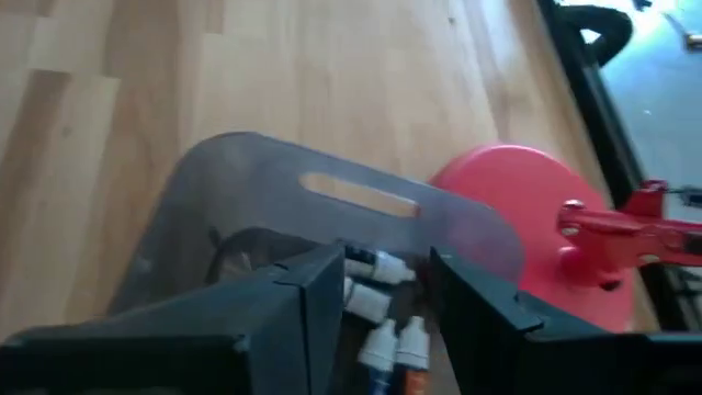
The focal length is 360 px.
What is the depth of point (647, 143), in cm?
173.2
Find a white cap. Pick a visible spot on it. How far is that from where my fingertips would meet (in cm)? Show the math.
Where the fingertips would meet: at (391, 260), depth ≈ 10.9 cm
White cap: at (376, 356), depth ≈ 17.4 cm
Forward = object depth − fingertip depth = 17.4 − 10.9 = 6.5 cm
Right of the fingertips ≈ -0.1 cm
Down from the fingertips ≈ 5.8 cm
Total distance = √(forward² + right² + down²) = √(6.5² + (-0.1)² + 5.8²) = 8.7 cm
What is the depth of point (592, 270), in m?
0.20
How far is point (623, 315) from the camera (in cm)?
21.5
